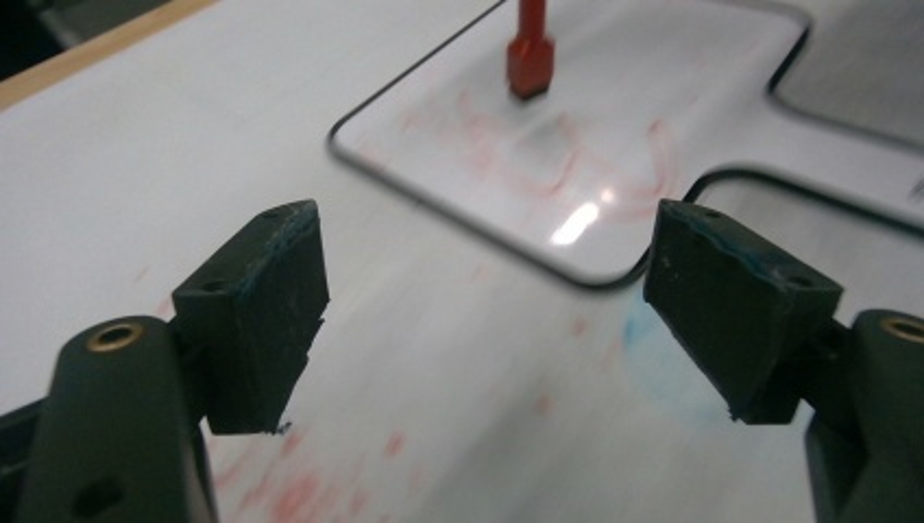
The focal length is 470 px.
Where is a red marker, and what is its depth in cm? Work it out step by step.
Location: (530, 49)
Endpoints: (508, 50), (552, 50)
Size in pixels = 552 - 508 = 44 px
Physical size ≈ 1.7 cm
Distance from the camera = focal length × physical size / size in pixels = 470 × 1.7 / 44 = 18.2 cm
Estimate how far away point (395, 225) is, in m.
0.19
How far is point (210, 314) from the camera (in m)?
0.07
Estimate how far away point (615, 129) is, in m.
0.20
